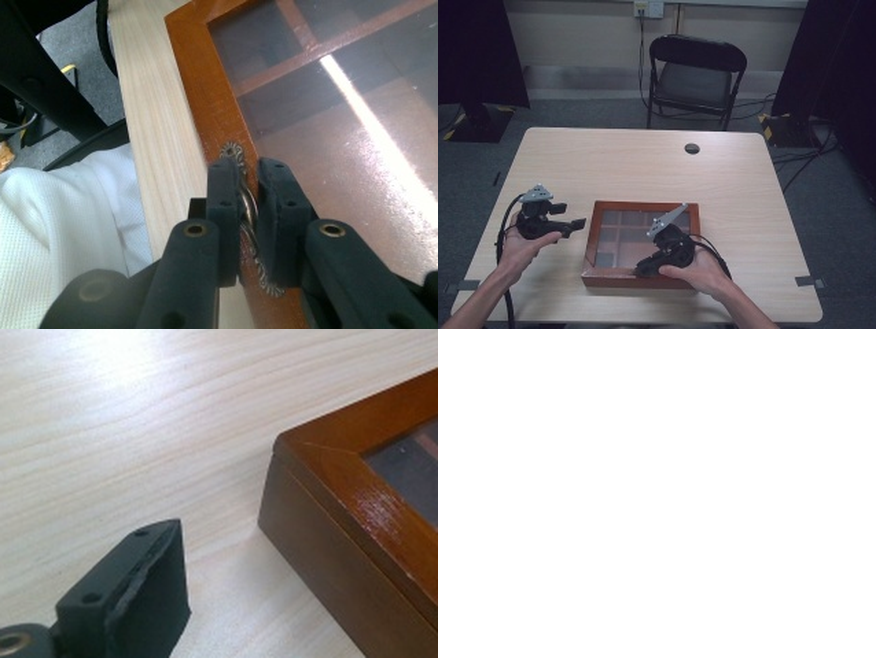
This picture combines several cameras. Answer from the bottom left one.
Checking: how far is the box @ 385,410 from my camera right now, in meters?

0.182 m

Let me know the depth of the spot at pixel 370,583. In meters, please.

0.149 m

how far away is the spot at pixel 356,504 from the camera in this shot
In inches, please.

5.8 in

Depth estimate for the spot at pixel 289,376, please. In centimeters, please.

28.3 cm

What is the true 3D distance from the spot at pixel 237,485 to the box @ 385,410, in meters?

0.084 m

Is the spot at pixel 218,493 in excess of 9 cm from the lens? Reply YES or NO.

YES

